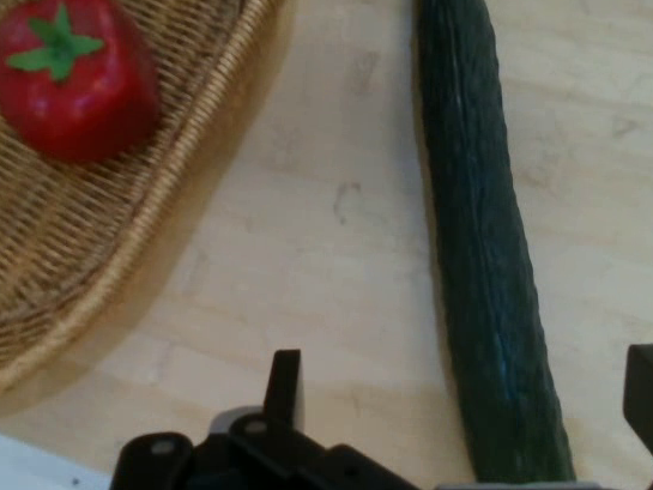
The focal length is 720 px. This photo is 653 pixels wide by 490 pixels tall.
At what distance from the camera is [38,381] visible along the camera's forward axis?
0.371m

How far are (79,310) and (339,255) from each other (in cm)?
12.6

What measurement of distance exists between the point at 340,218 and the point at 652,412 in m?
0.217

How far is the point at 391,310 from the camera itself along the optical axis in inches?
13.62

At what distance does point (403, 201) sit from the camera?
0.355 metres

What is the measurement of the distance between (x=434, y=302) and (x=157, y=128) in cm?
16.6

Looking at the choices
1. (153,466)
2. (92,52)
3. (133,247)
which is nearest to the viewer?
(153,466)

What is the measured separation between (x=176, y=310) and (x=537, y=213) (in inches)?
7.20

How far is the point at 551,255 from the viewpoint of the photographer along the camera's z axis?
13.29 inches

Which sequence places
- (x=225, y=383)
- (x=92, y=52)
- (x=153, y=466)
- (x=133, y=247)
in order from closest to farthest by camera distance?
(x=153, y=466), (x=133, y=247), (x=92, y=52), (x=225, y=383)

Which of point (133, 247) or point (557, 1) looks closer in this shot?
point (133, 247)

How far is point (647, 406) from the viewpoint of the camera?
0.160 meters

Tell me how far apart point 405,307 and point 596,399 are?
0.093 m

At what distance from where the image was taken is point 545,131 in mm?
350

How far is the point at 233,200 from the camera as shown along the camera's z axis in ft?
1.220

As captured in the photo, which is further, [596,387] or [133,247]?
[596,387]

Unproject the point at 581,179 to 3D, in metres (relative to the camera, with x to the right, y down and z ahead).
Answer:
(0.120, -0.031, 0.342)

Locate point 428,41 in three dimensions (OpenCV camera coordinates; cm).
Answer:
(4.7, -9.5, 33.8)

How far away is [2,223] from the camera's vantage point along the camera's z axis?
1.243 ft

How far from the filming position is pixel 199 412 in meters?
0.354

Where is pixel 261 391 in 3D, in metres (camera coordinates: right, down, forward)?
(-0.031, 0.071, 0.350)

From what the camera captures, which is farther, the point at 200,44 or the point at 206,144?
the point at 200,44

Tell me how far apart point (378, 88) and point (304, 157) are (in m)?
0.051
